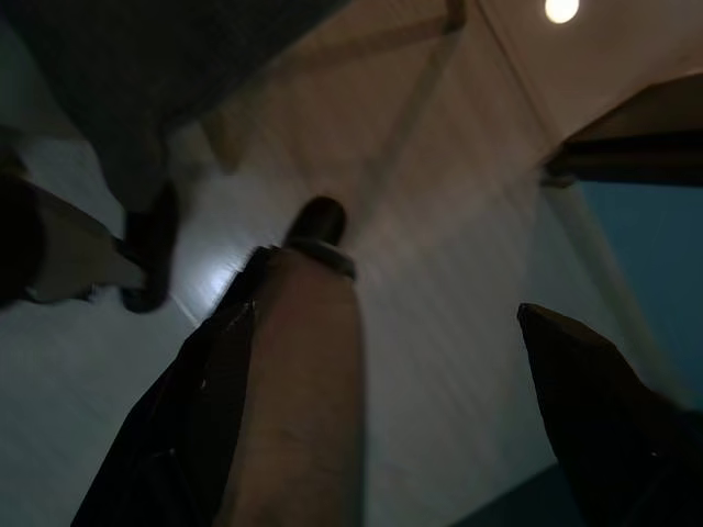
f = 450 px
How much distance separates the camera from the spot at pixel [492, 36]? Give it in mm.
590 millimeters

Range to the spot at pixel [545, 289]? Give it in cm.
66.1 centimeters

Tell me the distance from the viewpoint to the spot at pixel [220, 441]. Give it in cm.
8.4 centimeters

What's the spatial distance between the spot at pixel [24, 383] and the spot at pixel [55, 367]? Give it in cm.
4.4 centimeters

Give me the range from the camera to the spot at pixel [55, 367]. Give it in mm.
595 millimeters

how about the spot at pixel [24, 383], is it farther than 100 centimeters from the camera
no

